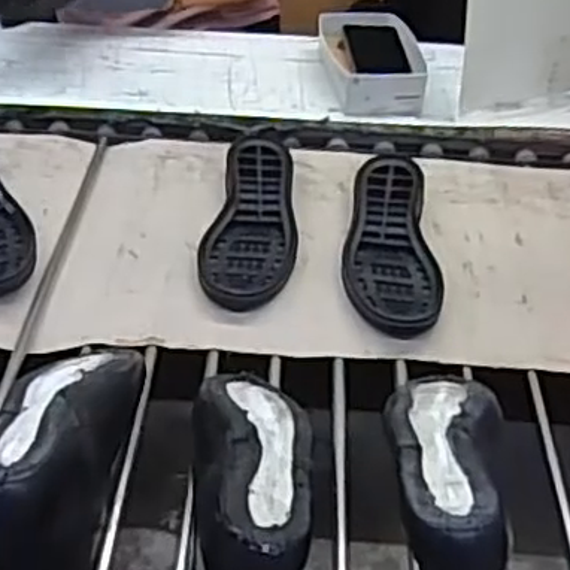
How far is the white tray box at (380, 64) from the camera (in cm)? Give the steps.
Edges: (322, 64), (427, 64)
Actual span ~ 13.7 cm
Span in pixels = 427 - 322 = 105 px
Focal length ~ 940 px
Distance = focal length * actual span / span in pixels = 940 * 13.7 / 105 = 122.6 cm
